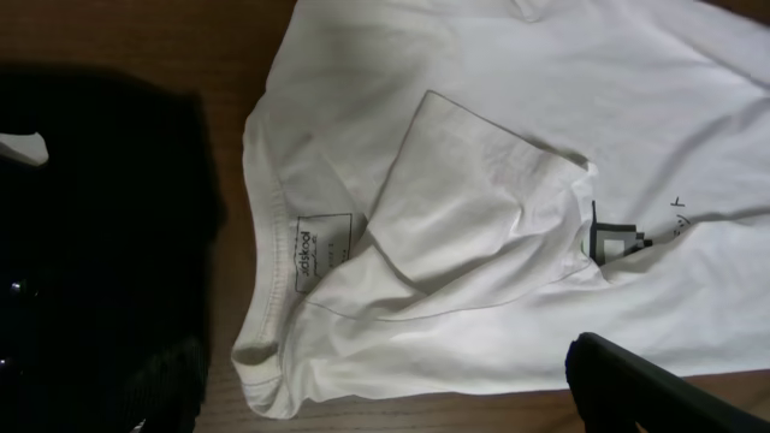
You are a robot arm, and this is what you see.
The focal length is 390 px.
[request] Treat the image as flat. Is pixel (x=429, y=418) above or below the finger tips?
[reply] Below.
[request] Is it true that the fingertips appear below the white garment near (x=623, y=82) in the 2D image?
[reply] Yes.
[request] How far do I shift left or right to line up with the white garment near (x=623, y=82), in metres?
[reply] 0.201 metres right.
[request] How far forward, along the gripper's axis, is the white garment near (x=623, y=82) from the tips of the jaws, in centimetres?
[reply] 27.6 centimetres.
